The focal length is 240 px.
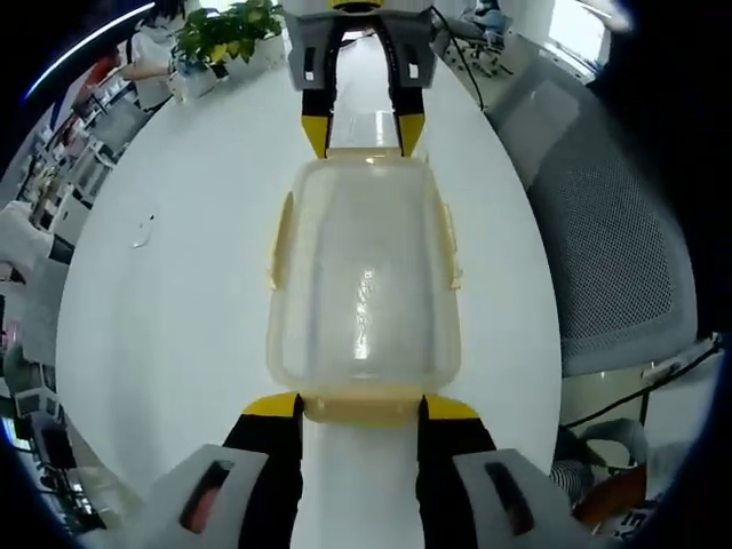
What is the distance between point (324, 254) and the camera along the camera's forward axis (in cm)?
17.3

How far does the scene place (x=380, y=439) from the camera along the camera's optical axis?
0.18m

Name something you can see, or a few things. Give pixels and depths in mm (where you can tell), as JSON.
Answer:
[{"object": "white round table", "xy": [170, 297], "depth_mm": 247}, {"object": "clear plastic food container", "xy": [364, 284]}, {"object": "grey mesh chair", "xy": [625, 229]}, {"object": "potted plant", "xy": [224, 32]}]

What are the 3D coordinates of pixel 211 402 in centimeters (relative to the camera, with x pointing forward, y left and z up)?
(19.9, 16.5, -12.9)

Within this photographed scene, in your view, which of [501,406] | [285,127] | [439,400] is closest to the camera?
[439,400]

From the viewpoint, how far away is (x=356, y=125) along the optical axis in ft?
1.03

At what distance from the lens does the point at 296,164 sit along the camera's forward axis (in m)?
0.29

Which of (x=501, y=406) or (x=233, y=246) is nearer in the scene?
(x=501, y=406)

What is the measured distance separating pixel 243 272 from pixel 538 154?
1.436 feet

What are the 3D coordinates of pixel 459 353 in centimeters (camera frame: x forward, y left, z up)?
(19.2, -8.2, -6.2)

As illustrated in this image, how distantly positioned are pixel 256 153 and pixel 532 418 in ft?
1.63

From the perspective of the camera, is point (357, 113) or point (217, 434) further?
point (357, 113)

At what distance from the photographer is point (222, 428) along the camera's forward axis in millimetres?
189

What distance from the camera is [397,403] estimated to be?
0.342 feet

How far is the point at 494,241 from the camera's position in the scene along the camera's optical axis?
0.23 metres

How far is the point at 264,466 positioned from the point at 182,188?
46.0 centimetres

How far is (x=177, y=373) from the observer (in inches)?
8.36

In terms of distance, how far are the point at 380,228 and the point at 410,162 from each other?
0.06m
